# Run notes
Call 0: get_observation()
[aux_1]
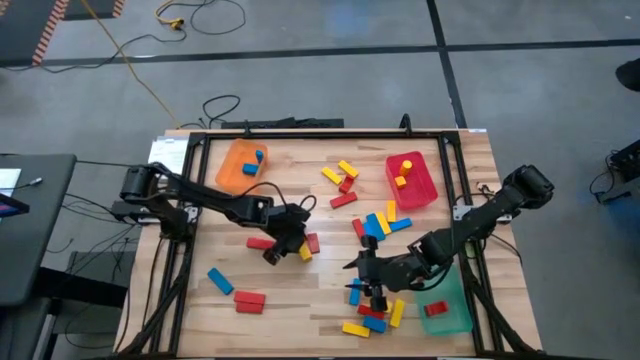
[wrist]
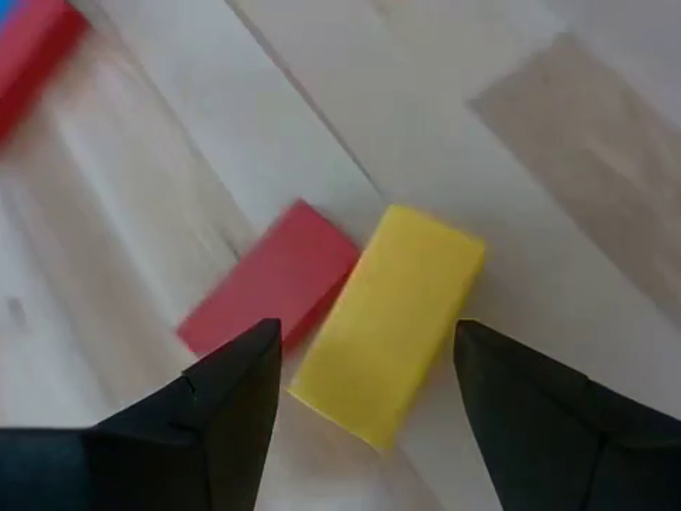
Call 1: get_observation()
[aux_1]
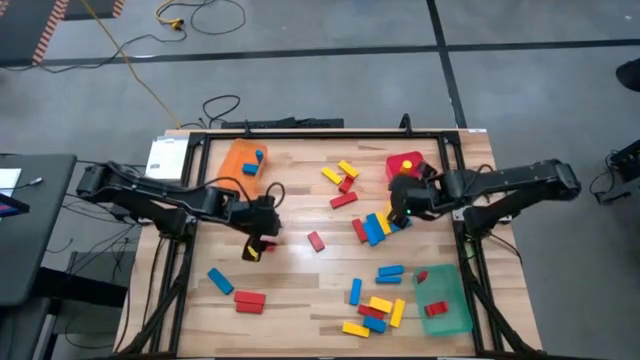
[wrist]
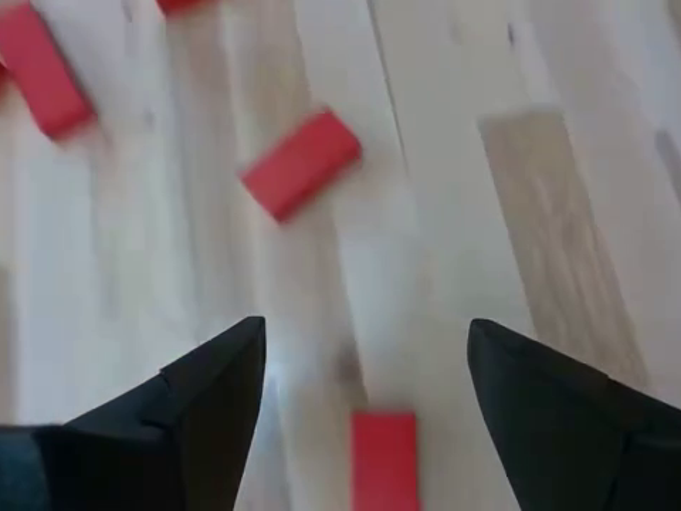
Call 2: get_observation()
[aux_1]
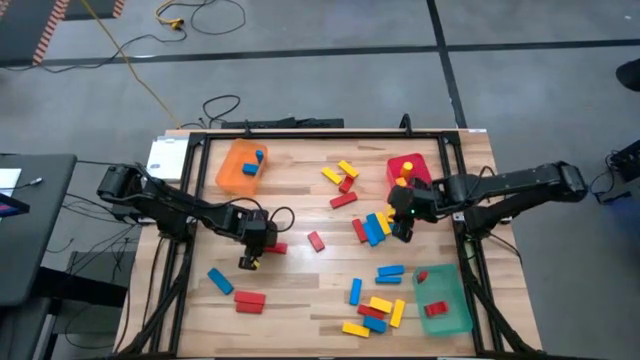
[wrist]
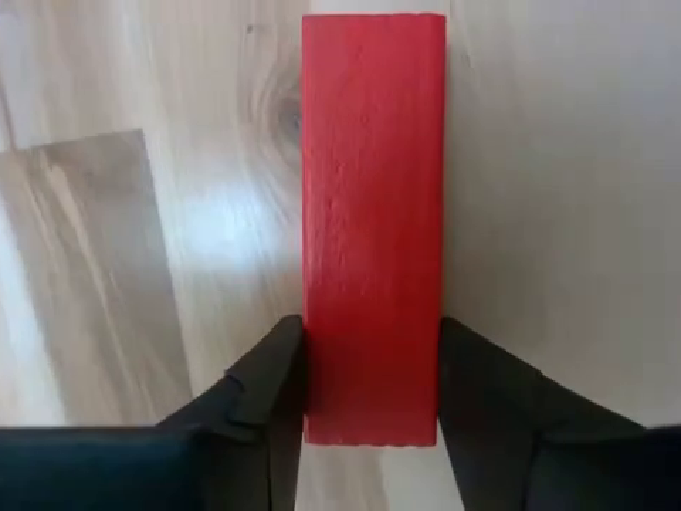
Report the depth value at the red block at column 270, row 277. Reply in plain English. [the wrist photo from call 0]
Approximately 5.7 inches.
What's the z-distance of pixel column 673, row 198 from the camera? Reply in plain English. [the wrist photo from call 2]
It's roughly 4.1 inches from the lens.
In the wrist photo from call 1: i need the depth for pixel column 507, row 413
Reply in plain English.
The depth is 3.5 inches.
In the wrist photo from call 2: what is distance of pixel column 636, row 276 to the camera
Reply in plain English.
Looks like 4.2 inches.
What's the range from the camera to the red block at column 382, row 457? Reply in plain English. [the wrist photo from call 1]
That's 8.0 inches.
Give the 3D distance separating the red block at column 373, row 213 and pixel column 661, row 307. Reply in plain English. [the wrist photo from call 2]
Estimated: 2.8 inches.
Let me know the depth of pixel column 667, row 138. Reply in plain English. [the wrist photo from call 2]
Roughly 4.0 inches from the viewpoint.
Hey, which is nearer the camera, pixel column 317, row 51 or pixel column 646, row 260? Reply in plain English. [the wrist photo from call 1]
I'd say pixel column 646, row 260.
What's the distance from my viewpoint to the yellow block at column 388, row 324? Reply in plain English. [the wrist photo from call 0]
Estimated at 4.7 inches.
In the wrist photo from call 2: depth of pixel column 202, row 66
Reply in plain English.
Maybe 4.1 inches.
